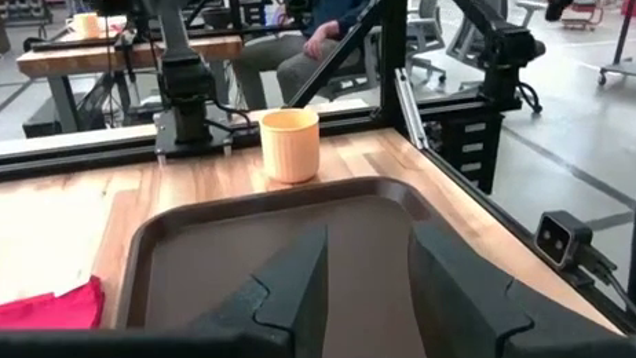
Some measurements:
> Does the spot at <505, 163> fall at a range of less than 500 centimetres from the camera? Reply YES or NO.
YES
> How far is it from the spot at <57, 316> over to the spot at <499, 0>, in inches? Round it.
approx. 126 inches
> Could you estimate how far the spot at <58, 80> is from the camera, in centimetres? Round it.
approx. 163 centimetres
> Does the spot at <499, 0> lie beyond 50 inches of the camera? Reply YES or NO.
YES
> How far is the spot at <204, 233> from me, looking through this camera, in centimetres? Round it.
approx. 56 centimetres
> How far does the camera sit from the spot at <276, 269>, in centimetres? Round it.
approx. 8 centimetres
